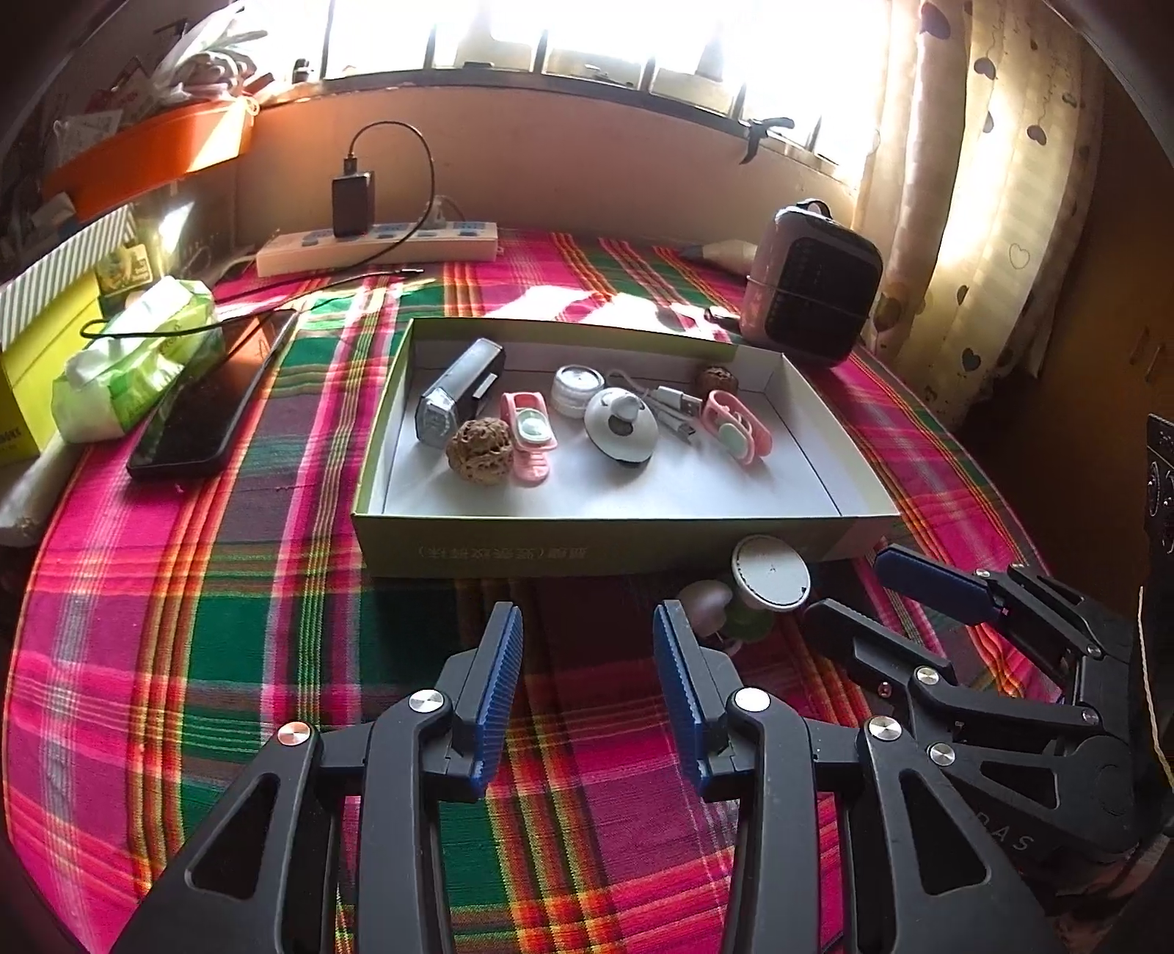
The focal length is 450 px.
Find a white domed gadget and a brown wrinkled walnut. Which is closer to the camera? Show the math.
White domed gadget: at (617, 422), depth ≈ 21.5 cm
Brown wrinkled walnut: at (478, 452), depth ≈ 17.8 cm
Compare the depths: 17.8 < 21.5
Answer: brown wrinkled walnut
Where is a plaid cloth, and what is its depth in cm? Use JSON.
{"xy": [323, 643], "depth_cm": 13.6}
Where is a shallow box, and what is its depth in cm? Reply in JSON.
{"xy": [593, 501], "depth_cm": 20.3}
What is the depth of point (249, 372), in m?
0.210
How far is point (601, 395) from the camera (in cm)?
22.4
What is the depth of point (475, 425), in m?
0.182
